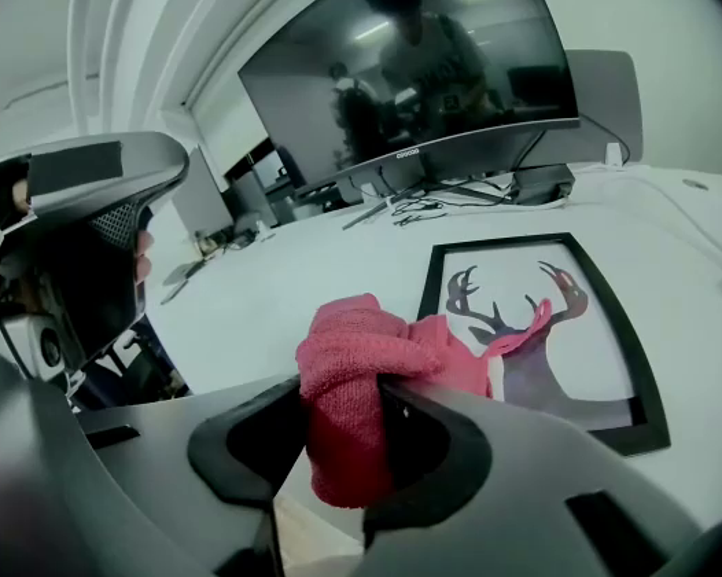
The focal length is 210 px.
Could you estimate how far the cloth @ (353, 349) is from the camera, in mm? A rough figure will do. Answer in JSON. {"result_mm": 96}
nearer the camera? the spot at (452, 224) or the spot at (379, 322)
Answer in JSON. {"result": "spot at (379, 322)"}
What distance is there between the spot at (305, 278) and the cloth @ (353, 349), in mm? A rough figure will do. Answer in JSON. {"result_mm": 238}
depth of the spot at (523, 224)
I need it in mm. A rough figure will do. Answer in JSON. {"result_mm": 221}
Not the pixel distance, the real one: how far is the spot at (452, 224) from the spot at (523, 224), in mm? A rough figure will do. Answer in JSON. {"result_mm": 97}
